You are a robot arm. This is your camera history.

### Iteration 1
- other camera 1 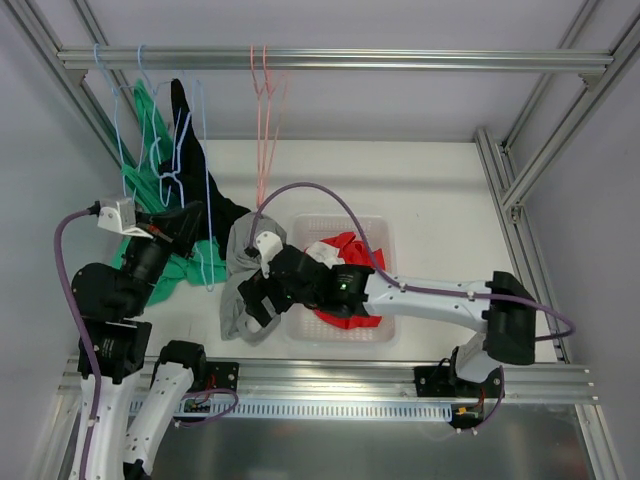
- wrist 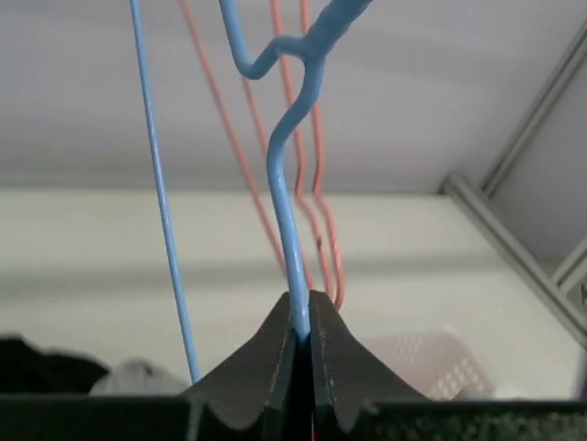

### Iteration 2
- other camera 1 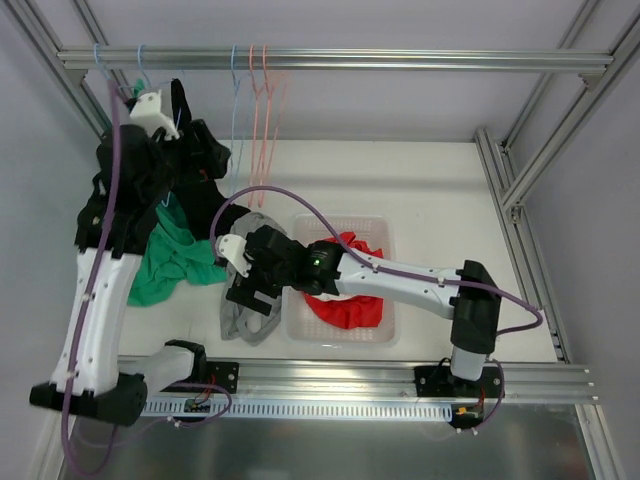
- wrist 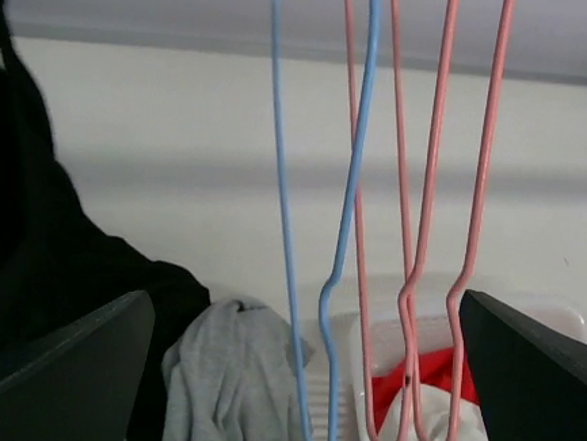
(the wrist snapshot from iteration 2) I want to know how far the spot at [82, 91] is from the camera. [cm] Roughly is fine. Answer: About 61 cm.
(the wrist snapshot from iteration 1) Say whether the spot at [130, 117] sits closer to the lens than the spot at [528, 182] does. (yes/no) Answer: Yes.
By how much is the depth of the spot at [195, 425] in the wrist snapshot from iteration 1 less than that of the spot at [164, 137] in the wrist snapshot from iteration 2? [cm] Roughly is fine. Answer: 58 cm.
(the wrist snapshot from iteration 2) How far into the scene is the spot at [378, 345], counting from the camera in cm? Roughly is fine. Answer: About 52 cm.
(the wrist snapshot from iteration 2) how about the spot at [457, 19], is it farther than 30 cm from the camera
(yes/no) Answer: Yes.
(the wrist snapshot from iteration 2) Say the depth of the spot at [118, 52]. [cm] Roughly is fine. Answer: About 64 cm.
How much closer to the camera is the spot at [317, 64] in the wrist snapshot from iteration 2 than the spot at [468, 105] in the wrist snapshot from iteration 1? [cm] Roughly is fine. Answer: 25 cm.
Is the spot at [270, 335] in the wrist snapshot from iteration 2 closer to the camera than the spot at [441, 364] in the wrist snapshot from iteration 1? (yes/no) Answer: Yes.
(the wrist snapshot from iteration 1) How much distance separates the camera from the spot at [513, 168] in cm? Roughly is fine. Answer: About 108 cm.
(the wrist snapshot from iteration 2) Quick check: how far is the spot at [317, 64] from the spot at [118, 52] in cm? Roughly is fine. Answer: About 25 cm.
